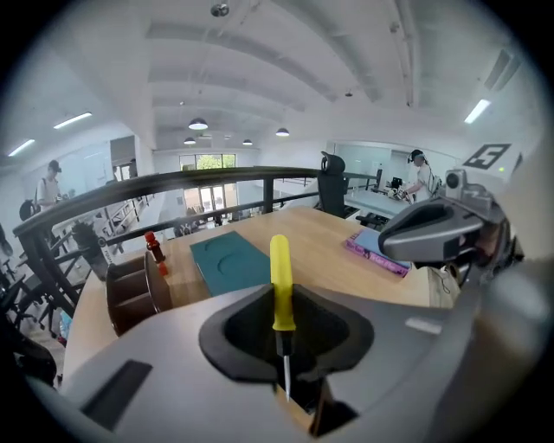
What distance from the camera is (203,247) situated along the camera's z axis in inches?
12.98

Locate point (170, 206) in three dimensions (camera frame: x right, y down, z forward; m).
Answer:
(-5.099, -0.669, 5.181)

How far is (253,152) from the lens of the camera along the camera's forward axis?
6451 millimetres

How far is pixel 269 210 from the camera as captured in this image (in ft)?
3.08

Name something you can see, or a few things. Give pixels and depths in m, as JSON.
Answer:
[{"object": "dark railing", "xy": [172, 187], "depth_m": 0.494}]

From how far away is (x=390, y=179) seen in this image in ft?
14.08

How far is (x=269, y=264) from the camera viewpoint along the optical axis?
293 mm

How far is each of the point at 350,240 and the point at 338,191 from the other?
71.8 cm

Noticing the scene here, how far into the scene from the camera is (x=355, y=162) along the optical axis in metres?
4.93

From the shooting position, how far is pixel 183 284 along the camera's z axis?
0.29 m

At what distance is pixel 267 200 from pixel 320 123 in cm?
526.2

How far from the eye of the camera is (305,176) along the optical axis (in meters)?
1.07

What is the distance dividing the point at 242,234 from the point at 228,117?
6.42 m

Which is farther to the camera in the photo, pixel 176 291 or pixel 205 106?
pixel 205 106

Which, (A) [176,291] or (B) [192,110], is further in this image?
(B) [192,110]

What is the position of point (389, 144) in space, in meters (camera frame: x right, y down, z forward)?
(3.584, -2.478, 3.112)

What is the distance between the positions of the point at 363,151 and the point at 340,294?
6.45 metres

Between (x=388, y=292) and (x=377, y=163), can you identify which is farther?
(x=377, y=163)
